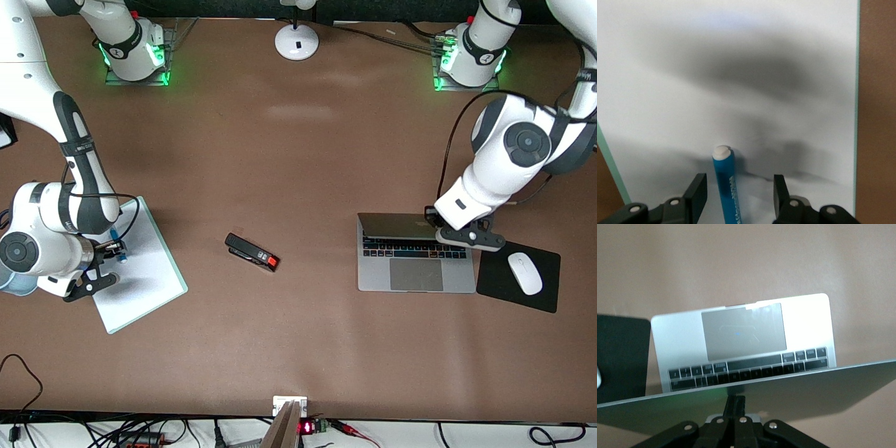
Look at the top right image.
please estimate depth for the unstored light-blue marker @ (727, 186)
The camera is 0.167m from the unstored light-blue marker @ (727, 186).
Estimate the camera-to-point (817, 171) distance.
Its depth is about 0.171m.
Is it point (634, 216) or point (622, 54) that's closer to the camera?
It looks like point (634, 216) is nearer.
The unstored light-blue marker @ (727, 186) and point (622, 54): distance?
My estimate is 0.131m.
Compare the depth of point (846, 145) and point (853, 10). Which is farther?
Looks like point (846, 145).
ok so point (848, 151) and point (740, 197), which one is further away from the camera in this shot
Point (740, 197) is the more distant one.
